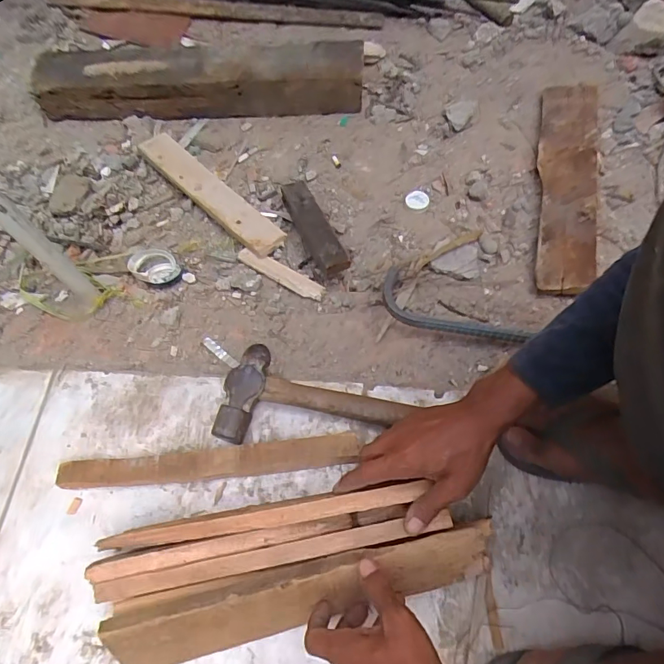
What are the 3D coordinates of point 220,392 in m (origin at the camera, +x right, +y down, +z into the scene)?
(-0.139, 0.076, 0.561)

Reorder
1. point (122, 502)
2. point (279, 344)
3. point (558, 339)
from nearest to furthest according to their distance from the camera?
point (558, 339), point (122, 502), point (279, 344)

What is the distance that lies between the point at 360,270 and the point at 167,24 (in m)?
0.83

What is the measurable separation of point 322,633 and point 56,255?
52.3cm

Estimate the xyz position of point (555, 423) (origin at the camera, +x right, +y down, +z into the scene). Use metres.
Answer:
(0.239, 0.098, 0.480)

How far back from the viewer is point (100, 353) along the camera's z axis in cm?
60.8

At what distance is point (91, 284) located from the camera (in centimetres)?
65.0

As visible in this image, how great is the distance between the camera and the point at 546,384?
0.38m

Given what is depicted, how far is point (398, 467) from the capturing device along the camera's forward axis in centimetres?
40.5

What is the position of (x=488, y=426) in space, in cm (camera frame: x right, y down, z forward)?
(13.7, 8.3, 39.5)

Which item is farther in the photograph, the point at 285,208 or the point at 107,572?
the point at 285,208

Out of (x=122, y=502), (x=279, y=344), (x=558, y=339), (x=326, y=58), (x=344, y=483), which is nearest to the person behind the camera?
(x=558, y=339)

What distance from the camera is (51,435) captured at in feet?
1.79

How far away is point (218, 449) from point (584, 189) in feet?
2.15

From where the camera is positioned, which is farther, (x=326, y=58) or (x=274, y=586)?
(x=326, y=58)

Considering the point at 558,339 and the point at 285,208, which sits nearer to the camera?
the point at 558,339

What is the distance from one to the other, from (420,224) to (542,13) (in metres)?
0.61

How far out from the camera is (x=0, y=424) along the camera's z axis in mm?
554

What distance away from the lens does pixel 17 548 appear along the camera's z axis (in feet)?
1.61

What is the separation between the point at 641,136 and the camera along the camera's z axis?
0.78 meters

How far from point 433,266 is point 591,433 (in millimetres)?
323

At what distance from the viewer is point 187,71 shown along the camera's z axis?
848 millimetres

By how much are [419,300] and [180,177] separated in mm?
463
